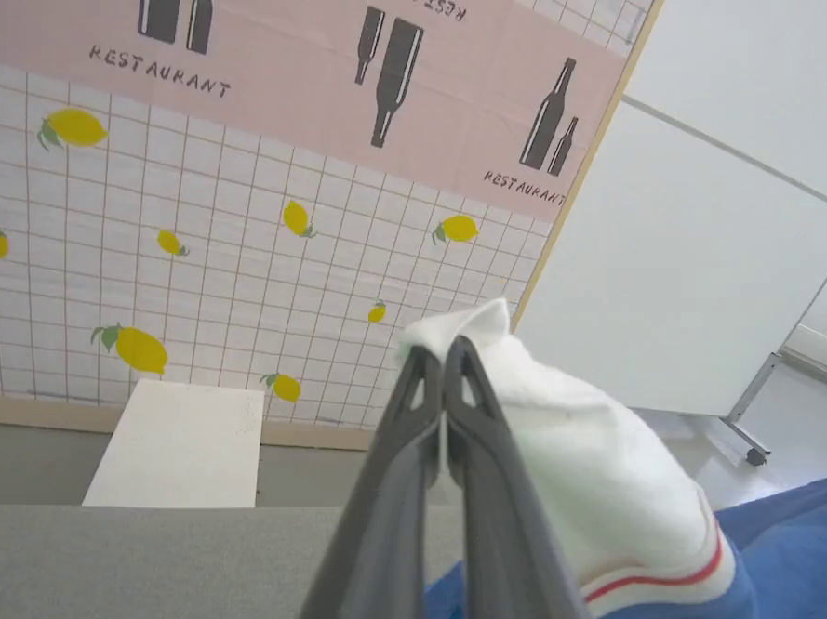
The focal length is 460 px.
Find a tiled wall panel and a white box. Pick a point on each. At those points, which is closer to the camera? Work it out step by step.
Tiled wall panel: pixel (18, 233), depth ≈ 64.9 cm
White box: pixel (177, 447), depth ≈ 71.9 cm
Compare the depths: 64.9 < 71.9
Answer: tiled wall panel
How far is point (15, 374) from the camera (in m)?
0.750
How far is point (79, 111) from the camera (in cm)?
59.8
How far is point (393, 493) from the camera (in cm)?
6.9
